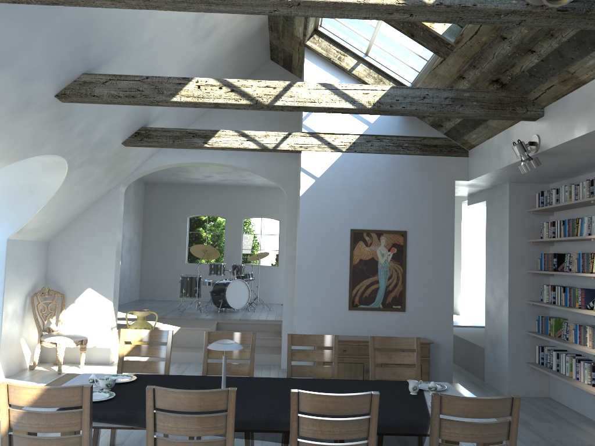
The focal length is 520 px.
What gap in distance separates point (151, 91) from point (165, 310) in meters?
6.65

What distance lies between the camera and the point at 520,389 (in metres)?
6.63

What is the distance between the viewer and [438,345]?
6.64 metres

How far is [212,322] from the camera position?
9254mm

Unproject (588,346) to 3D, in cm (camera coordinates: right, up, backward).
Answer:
(313, -133, -553)

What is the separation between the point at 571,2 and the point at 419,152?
3.96 meters

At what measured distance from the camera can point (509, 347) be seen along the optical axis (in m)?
6.66

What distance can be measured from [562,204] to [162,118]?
513 cm

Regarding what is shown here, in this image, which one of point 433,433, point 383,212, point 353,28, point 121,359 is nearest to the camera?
point 433,433

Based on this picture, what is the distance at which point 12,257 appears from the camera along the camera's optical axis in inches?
268

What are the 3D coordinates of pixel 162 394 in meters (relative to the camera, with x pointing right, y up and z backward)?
(-0.69, -0.88, -2.65)

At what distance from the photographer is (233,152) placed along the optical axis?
315 inches

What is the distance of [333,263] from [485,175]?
2.17 meters

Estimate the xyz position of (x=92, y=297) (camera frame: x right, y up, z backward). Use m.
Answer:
(-3.10, -1.13, -7.80)

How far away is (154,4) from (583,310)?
16.9 ft

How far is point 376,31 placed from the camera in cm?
599

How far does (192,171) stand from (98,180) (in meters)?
3.81

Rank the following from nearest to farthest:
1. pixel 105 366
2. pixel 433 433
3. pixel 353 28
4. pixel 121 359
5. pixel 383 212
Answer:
pixel 433 433 < pixel 121 359 < pixel 353 28 < pixel 383 212 < pixel 105 366

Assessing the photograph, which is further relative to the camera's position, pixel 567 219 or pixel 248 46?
pixel 248 46

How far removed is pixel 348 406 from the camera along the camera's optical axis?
105 inches

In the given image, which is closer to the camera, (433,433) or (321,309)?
(433,433)

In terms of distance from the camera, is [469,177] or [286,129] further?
[286,129]

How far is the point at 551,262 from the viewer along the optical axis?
633 cm
